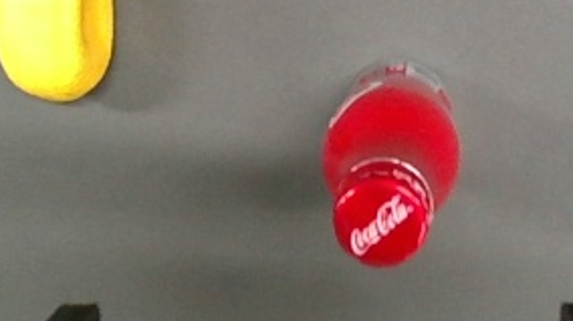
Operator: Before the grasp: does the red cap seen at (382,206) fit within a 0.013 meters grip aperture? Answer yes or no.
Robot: no
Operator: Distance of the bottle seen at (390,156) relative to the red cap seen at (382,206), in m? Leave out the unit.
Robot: 0.022
